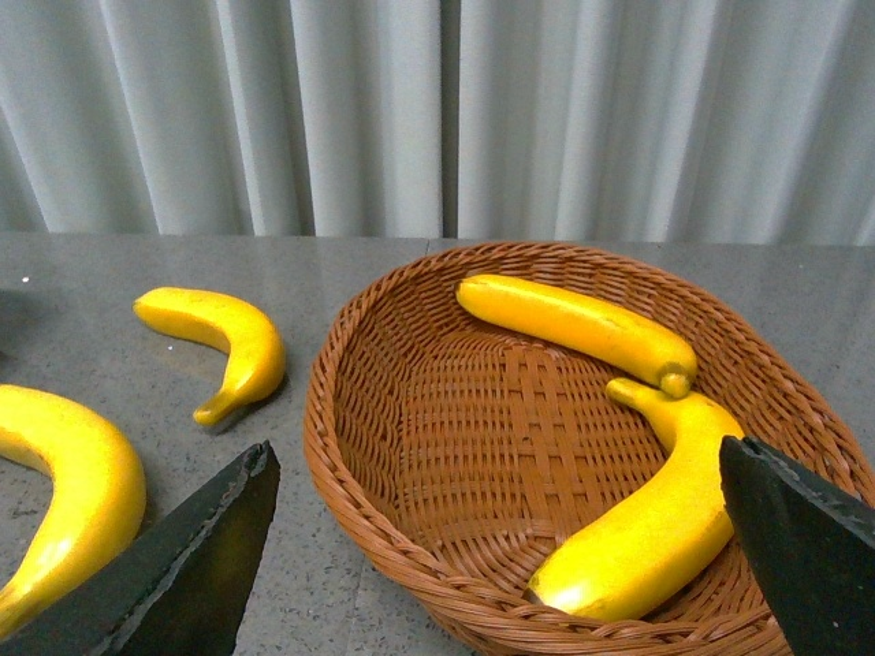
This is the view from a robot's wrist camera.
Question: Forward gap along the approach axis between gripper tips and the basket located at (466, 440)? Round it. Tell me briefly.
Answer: 17 cm forward.

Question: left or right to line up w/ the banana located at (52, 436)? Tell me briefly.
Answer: That's left.

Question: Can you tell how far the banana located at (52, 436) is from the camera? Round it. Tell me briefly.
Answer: That's 29 cm.

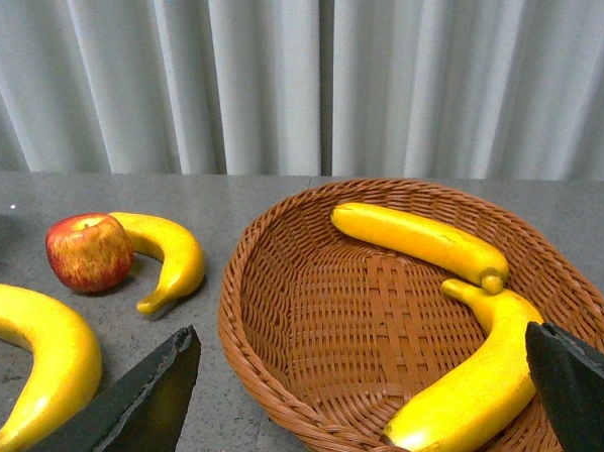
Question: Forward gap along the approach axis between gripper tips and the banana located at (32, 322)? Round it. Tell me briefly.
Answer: 15 cm forward.

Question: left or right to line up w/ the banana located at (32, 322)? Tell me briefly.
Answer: That's left.

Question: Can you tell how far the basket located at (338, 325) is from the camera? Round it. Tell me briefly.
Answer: That's 33 cm.

